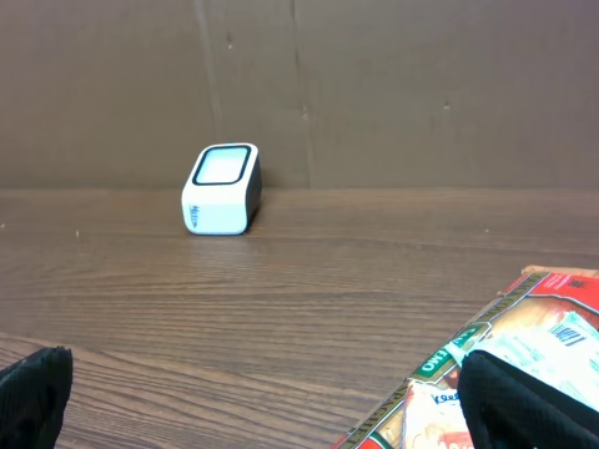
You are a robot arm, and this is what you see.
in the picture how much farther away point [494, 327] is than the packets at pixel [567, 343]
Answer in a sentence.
Along the depth axis, point [494, 327] lies beyond the packets at pixel [567, 343] by 0.050 metres.
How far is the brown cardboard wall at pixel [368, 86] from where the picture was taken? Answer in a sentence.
Seen from the camera, the brown cardboard wall at pixel [368, 86] lies at a depth of 0.562 metres.
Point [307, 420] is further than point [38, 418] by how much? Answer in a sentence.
How much farther point [307, 420] is than point [38, 418] from the camera: 0.203 metres.
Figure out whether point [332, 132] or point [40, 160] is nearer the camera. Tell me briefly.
Depth-wise, of point [40, 160] and point [332, 132], the nearer is point [332, 132].
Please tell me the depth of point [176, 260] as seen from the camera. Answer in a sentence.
From the viewpoint of this photo, point [176, 260] is 0.488 metres away.
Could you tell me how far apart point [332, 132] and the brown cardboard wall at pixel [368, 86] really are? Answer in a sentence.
A straight line from point [332, 132] to the brown cardboard wall at pixel [368, 86] would be 0.082 metres long.
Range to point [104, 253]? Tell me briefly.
The z-distance from the camera to point [104, 253] is 0.518 metres.
